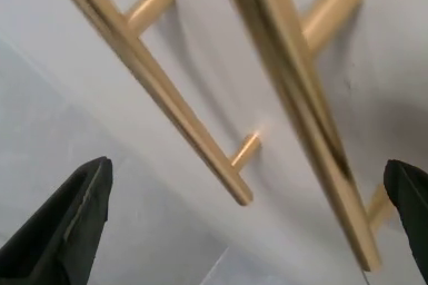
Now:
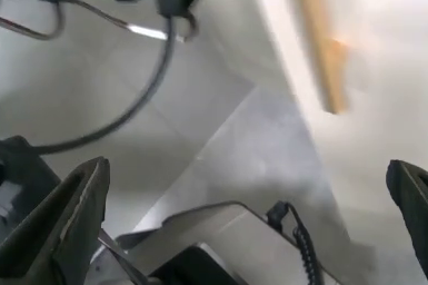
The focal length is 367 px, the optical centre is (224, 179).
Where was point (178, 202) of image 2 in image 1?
out of view
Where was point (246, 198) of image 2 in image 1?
out of view
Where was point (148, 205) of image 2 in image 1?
out of view
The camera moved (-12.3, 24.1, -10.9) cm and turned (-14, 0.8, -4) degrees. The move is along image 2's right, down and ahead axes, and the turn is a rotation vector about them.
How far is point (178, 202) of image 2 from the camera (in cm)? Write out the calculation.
In image 1: out of view, so can't triangulate
Depth ~ 100.8 cm
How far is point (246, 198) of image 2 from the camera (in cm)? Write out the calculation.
In image 1: out of view, so can't triangulate
Depth ~ 91.6 cm
